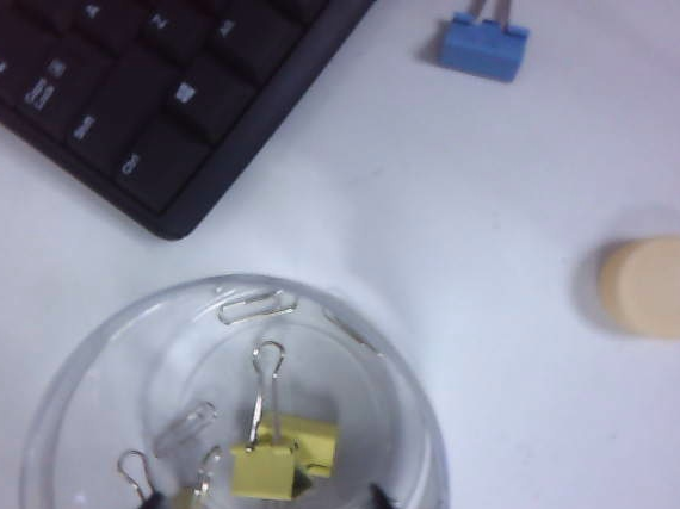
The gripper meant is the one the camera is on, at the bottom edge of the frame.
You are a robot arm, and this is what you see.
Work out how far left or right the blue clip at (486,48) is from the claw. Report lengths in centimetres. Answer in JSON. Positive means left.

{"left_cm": -6}

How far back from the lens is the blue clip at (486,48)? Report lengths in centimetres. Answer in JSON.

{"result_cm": 17}

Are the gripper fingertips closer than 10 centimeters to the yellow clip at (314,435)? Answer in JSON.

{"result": true}

